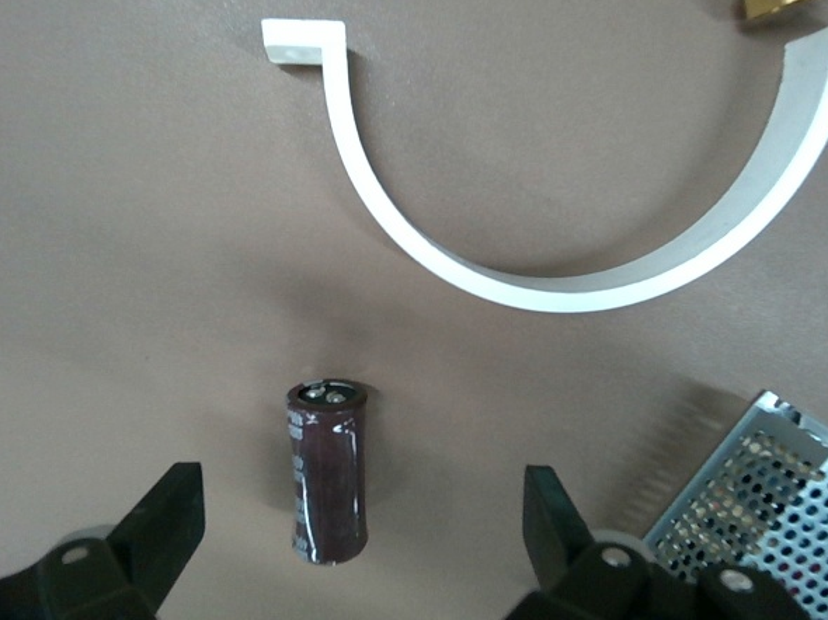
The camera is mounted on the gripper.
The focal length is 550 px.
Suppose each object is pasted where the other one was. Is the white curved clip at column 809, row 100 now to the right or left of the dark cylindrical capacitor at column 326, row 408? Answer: left
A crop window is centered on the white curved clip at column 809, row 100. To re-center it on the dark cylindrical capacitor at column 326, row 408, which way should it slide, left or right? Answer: left
